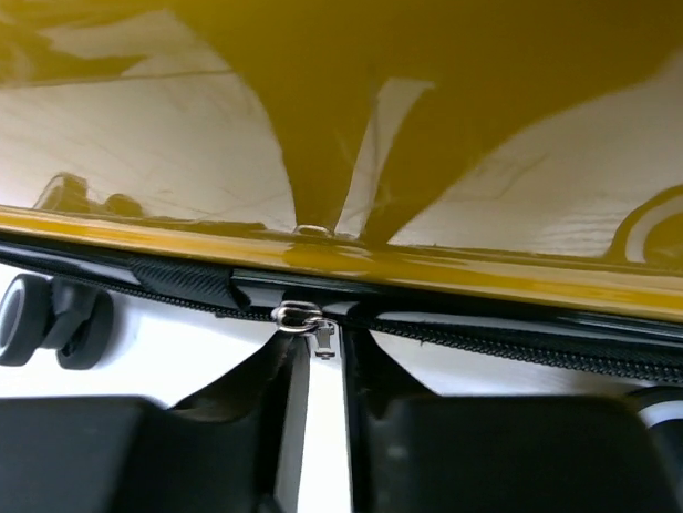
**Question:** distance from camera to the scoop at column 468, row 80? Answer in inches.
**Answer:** no scoop in this image

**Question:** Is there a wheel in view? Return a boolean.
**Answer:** true

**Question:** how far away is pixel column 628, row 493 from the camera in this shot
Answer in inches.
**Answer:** about 1.1 in

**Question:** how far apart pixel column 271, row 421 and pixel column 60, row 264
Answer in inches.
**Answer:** about 4.0 in

